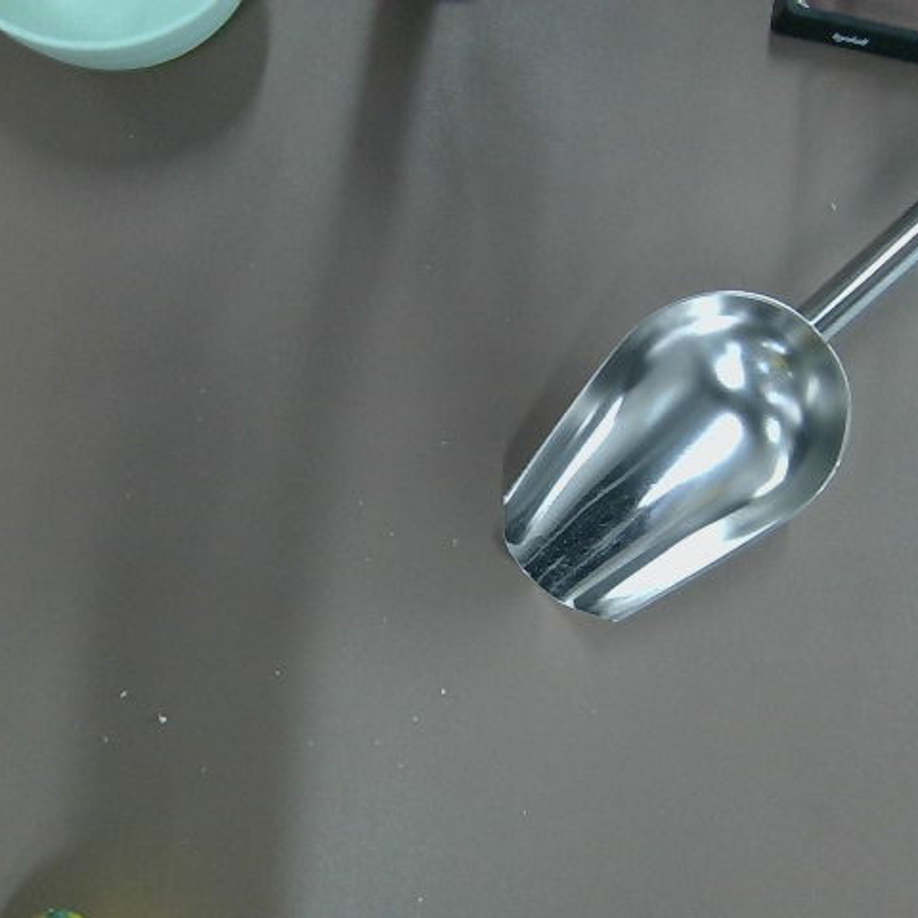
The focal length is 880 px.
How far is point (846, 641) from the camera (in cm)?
38.0
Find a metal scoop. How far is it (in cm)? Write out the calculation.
Pixel: (687, 450)
Endpoints: (715, 293), (827, 480)
Apparent size = √((827 − 715)² + (480 − 293)²) = 218 px
Real size ≈ 8.5 cm
Depth = focal length × real size ÷ apparent size = 880 × 8.5 ÷ 218 = 34.3 cm
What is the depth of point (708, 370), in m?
0.35
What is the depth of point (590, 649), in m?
0.38
